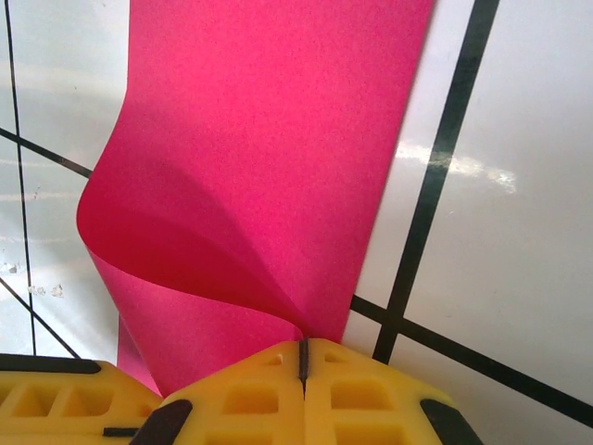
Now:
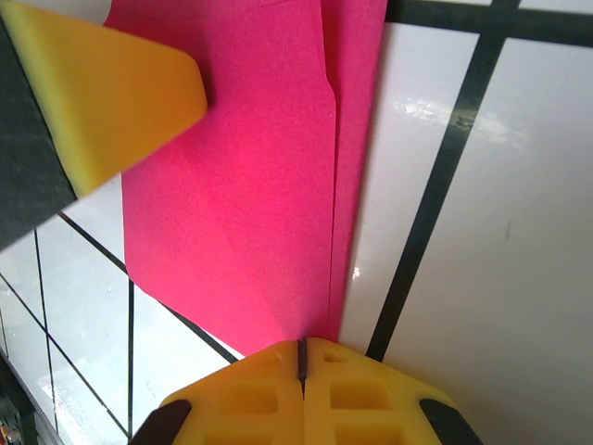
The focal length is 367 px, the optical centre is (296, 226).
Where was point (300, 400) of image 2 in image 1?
on the gripper
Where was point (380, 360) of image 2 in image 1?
on the gripper
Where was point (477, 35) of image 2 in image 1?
[380, 325]
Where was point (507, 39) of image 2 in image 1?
[398, 333]
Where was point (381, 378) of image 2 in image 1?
on the gripper
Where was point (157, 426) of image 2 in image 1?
on the gripper
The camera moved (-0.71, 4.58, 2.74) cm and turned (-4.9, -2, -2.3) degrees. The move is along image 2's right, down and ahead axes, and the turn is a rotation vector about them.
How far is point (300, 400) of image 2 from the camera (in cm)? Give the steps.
Same point in image 1: it moves with the camera, so can't triangulate
Depth ≈ 6.4 cm
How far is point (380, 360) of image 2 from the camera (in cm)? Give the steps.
Same point in image 1: it moves with the camera, so can't triangulate
Depth ≈ 8.2 cm
